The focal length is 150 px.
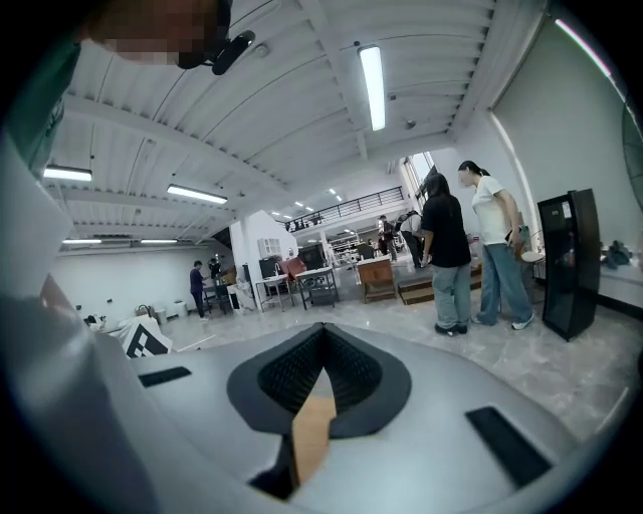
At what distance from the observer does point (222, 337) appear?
2343mm

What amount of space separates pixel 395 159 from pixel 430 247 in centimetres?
248.8

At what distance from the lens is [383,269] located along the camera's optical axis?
2.659 m

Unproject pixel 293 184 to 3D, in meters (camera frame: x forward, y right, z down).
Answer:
(3.576, -0.734, -1.670)

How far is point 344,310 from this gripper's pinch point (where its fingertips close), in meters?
2.879

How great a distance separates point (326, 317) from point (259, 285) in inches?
92.97

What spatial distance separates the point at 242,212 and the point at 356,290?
3849 millimetres

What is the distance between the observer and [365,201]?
5.077 meters

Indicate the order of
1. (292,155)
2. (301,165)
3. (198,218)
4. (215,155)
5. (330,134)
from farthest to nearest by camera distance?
(198,218), (301,165), (292,155), (330,134), (215,155)

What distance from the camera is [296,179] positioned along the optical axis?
351.2cm

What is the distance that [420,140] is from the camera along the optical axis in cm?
247.8

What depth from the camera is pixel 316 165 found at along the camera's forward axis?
309.6cm

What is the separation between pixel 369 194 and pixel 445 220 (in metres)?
4.387

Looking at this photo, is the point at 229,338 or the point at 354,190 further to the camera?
the point at 354,190

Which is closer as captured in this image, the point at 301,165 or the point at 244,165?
the point at 244,165

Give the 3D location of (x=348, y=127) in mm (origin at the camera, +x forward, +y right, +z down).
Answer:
(2120, 416, -2065)

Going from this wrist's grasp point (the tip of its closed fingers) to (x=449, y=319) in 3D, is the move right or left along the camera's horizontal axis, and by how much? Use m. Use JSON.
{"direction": "right", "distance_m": 1.280}

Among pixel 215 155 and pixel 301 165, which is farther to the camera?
pixel 301 165

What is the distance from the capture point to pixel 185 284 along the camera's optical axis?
4.658 metres

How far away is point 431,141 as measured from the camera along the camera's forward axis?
2400 mm

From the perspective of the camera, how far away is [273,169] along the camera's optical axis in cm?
286.1

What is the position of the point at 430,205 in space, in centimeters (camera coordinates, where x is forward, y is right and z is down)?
(117.0, 96.4, -41.1)

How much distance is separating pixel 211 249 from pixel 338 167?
6.147 meters

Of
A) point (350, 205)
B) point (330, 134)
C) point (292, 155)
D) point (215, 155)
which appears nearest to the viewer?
point (215, 155)

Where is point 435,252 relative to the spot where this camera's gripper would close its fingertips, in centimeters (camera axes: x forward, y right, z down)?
(112.4, 105.5, -3.9)

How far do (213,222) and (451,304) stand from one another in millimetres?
6338

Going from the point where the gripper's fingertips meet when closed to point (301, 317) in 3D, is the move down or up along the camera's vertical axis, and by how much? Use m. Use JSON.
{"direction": "down", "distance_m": 1.261}
